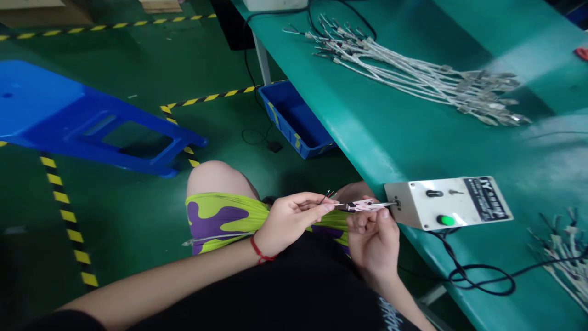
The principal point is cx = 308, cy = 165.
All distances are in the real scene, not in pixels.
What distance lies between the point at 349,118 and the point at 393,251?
31.3 cm

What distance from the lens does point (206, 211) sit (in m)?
0.37

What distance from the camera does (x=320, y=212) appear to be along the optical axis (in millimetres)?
223

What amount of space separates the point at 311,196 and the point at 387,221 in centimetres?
12.3

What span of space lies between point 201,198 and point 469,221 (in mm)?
552

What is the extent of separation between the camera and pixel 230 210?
0.39 metres

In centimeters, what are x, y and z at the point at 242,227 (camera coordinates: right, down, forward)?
(-17.1, 21.3, 37.4)

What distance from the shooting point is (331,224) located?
0.44m

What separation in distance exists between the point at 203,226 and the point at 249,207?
0.12 m

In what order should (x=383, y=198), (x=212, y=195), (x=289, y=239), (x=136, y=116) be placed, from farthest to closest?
(x=136, y=116), (x=212, y=195), (x=383, y=198), (x=289, y=239)

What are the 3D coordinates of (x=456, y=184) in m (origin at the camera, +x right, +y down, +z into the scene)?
(0.236, 0.041, 0.230)

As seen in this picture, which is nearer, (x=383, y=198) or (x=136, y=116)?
(x=383, y=198)

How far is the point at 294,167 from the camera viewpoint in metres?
1.02

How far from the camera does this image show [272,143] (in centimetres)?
101.7

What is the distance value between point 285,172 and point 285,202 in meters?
0.81

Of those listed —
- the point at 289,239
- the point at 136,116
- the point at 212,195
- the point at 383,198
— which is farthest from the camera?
the point at 136,116

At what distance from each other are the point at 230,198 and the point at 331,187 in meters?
0.73

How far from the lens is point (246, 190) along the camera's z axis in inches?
18.50

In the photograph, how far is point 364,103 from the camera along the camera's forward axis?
32.4 cm

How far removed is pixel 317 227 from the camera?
42.4cm

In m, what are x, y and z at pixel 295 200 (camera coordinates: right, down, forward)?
(-0.021, 0.075, 0.234)
